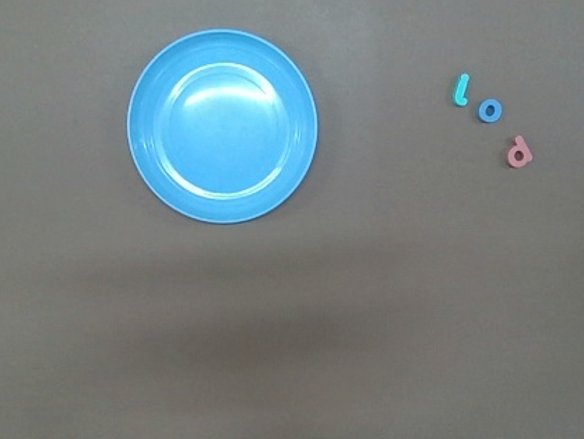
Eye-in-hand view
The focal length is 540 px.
Distance of the blue plate near column 222, row 126 relative to the point at column 514, row 225?
A: 23.4 in
B: 13.8 in

B

Could you tell me how far apart the point at column 111, row 154 and the point at column 76, row 2 really are?
A: 3.8 in
B: 6.3 in

B

please estimate depth for the blue plate near column 222, row 126
A: 11.5 in
B: 46.3 in
C: 23.1 in
D: 93.0 in

C

